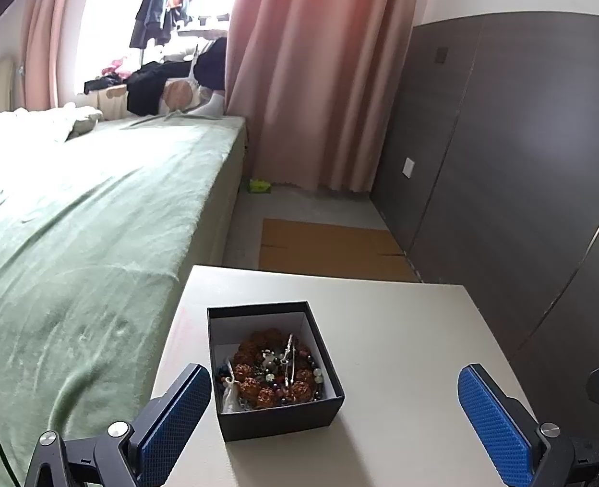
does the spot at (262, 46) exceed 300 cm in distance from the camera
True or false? False
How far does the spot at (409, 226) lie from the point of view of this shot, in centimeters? About 129.5 cm
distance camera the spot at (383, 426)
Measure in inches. About 9.2 in
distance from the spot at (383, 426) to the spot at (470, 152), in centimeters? About 96.3 cm
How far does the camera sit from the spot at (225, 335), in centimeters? About 28.8 cm
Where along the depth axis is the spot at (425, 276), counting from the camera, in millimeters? About 1111 mm
